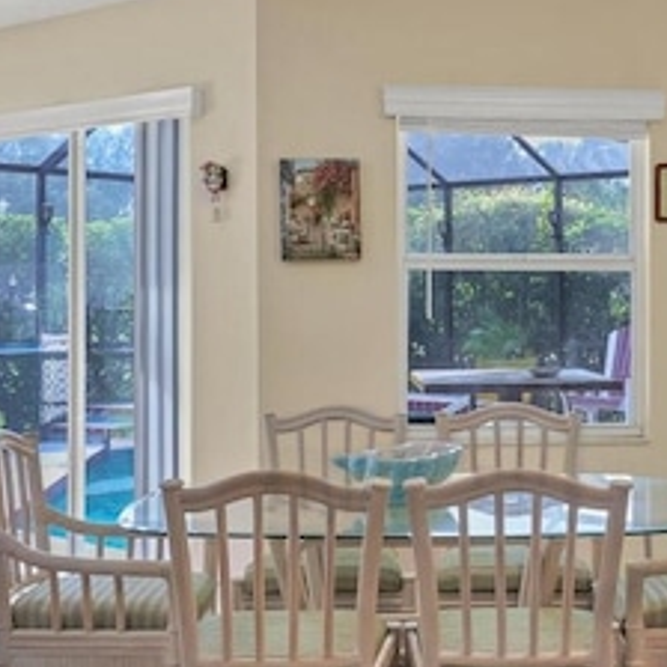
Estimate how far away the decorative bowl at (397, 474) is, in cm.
358.9
